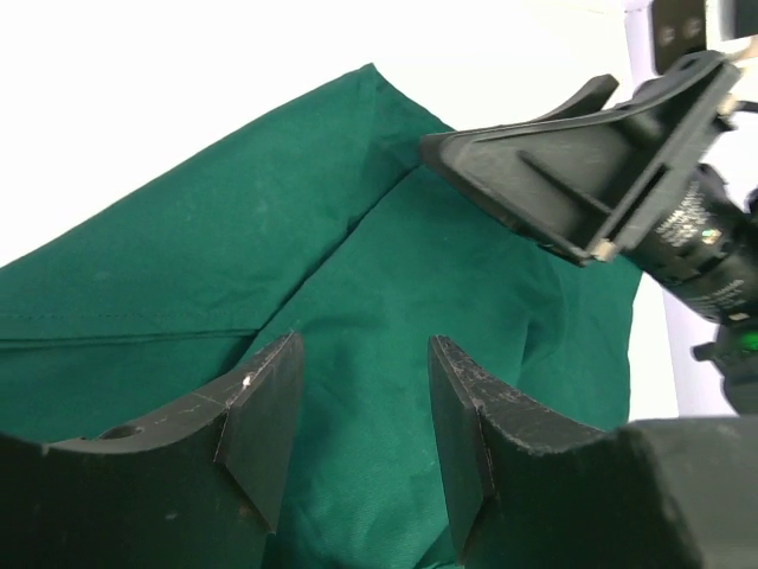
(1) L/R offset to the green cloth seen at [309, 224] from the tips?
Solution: 29 millimeters left
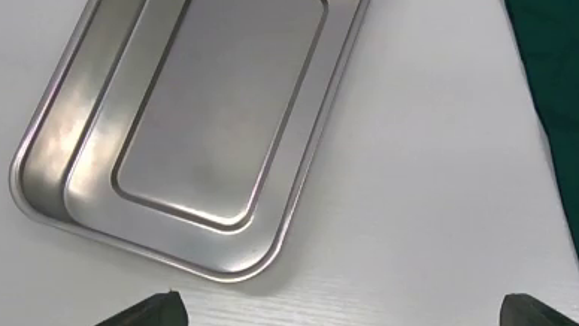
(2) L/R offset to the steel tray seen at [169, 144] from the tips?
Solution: 117 millimeters left
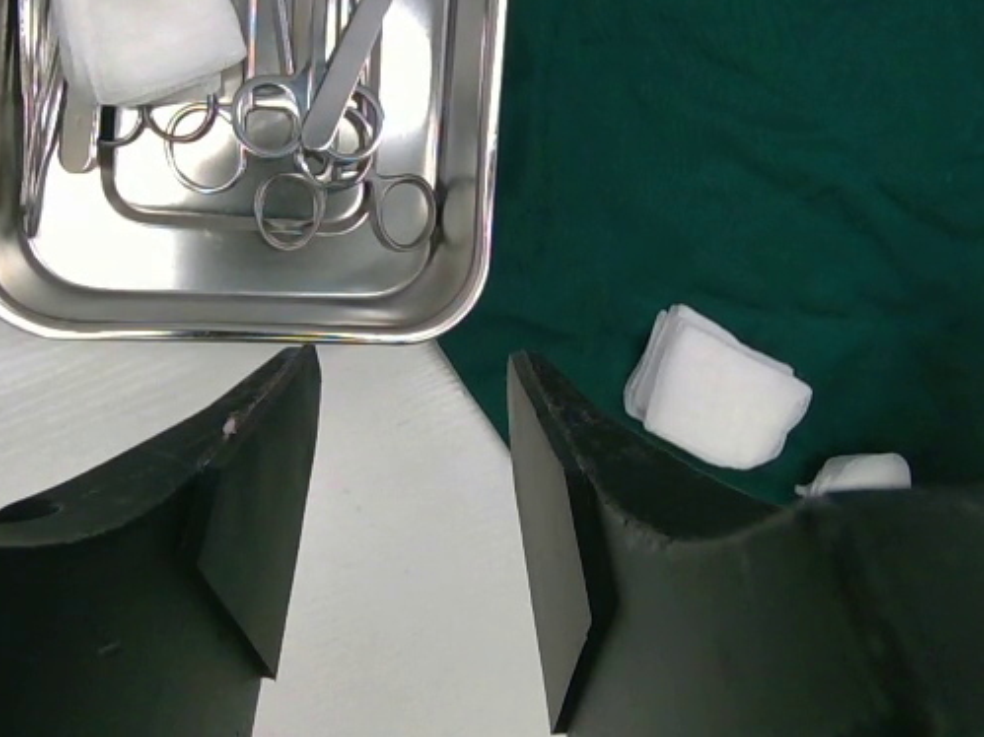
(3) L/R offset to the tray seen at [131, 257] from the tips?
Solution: 102 millimeters left
